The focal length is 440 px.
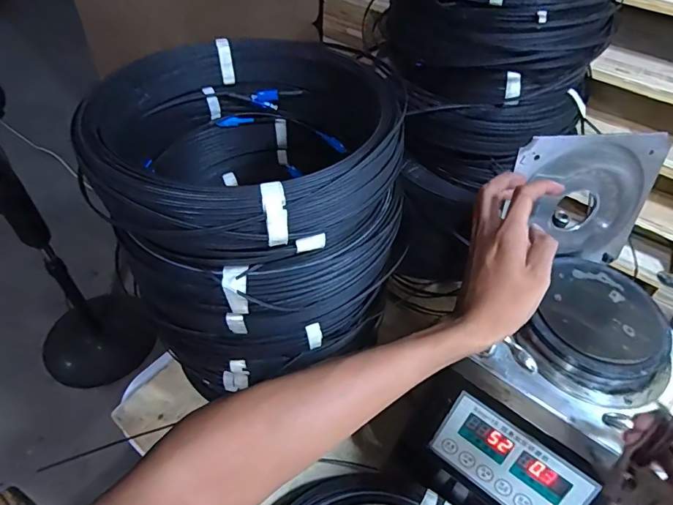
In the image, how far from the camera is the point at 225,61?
51.7cm

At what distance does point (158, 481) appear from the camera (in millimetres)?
265

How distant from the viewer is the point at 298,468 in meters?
0.319

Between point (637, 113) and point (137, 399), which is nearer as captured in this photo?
point (137, 399)

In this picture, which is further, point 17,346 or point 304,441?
point 17,346

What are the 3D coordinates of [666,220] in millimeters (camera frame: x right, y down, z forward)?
(639, -62, 845)

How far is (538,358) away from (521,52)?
384 millimetres

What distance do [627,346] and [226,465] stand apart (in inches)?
15.71

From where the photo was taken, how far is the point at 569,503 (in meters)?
0.441

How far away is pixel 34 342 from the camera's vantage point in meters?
1.608

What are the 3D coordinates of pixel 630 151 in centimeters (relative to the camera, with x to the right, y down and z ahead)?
(31.0, -10.7, 46.0)

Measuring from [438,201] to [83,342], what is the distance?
150.6 centimetres

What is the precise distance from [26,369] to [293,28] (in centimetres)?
153.6

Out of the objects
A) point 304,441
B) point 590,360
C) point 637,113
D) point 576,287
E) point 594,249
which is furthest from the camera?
point 637,113

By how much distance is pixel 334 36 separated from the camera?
1.093 meters

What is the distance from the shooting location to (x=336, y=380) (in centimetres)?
33.4

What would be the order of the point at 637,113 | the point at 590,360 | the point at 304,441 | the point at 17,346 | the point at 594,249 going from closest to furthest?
1. the point at 304,441
2. the point at 590,360
3. the point at 594,249
4. the point at 637,113
5. the point at 17,346

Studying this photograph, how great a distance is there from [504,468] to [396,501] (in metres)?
0.151

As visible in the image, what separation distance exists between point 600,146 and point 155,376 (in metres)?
0.666

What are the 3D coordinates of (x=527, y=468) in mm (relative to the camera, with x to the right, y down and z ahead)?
(200, 227, 459)

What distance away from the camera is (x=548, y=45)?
55.6cm

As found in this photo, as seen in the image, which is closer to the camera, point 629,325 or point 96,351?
point 629,325

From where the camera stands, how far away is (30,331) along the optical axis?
5.308ft
